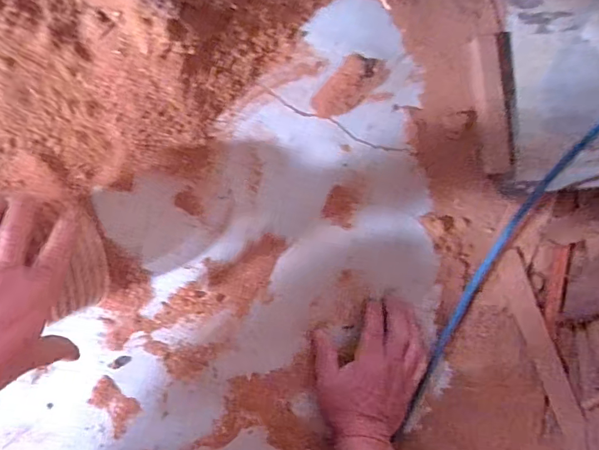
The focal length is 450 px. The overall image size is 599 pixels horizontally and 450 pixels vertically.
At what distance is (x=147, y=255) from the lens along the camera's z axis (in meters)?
0.459

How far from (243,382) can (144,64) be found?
0.339m

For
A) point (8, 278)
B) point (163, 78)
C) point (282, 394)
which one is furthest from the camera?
point (282, 394)

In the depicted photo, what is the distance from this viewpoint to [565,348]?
52.0cm

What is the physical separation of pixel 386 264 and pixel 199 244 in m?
0.207

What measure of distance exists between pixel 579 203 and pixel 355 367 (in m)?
0.299

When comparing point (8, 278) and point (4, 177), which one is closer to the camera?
point (8, 278)

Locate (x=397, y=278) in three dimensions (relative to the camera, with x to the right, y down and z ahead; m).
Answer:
(0.108, 0.059, 0.497)

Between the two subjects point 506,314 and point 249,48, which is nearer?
point 249,48

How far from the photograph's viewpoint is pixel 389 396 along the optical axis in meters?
0.465

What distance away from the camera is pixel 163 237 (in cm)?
46.3

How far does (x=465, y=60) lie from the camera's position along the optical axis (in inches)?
19.53

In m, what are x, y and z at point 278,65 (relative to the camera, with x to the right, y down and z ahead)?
(-0.022, -0.170, 0.475)

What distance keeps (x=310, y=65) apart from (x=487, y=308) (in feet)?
1.096

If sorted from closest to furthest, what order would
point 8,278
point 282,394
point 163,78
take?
point 8,278 < point 163,78 < point 282,394

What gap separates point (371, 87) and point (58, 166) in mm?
337

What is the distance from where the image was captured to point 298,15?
471 mm

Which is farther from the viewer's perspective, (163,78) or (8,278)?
(163,78)

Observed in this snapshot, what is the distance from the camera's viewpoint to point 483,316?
513mm

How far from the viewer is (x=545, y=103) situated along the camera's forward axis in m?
0.493

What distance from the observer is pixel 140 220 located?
18.03 inches

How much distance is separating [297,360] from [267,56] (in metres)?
0.327

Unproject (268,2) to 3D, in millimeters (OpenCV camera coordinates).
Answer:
(-32, -225, 450)
